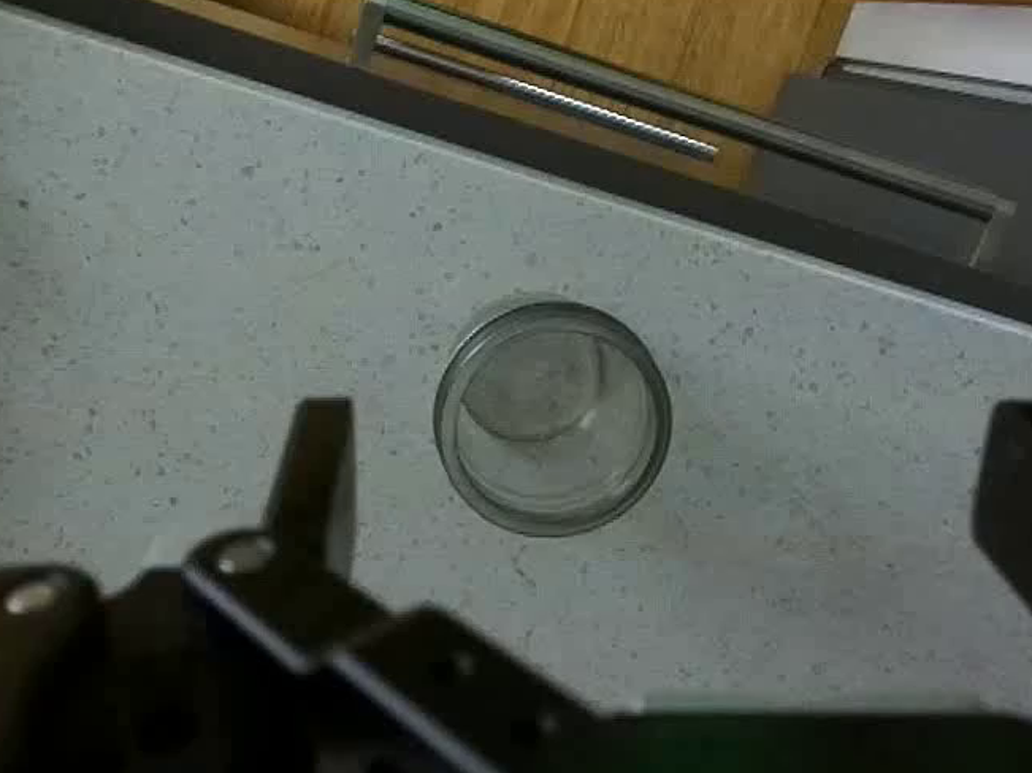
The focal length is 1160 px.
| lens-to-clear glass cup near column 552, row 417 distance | 497 mm |
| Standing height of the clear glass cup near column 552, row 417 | 71 mm |
